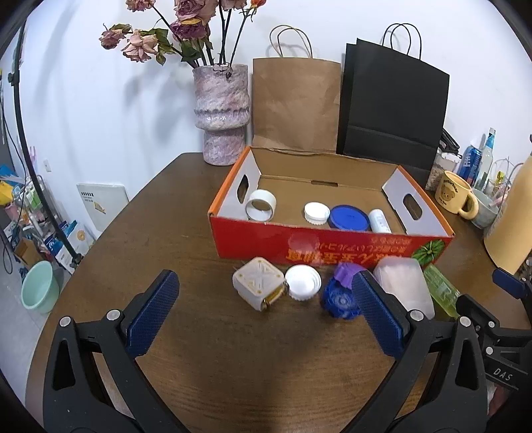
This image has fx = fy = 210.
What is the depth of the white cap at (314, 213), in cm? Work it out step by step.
True size ≈ 4.2 cm
Edges: (303, 213), (330, 213)
Size in the image = 330 - 303 = 27 px
Distance from the camera = focal length × true size / size in the image = 210 × 4.2 / 27 = 32.7 cm
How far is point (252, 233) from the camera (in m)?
0.217
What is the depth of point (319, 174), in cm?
40.3
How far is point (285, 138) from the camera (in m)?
0.453
